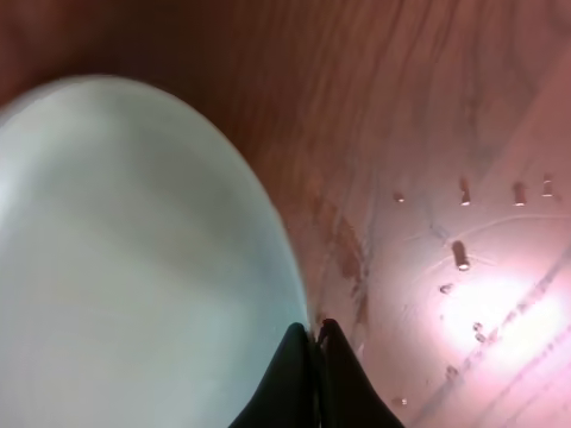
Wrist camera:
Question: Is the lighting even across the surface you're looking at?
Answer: No, there is a bright glare reflecting off the surface at the lower right.

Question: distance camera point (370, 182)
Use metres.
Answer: 0.151 metres.

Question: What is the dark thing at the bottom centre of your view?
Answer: It looks like the tips of your own black gripper.

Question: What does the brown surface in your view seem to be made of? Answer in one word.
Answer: Wood

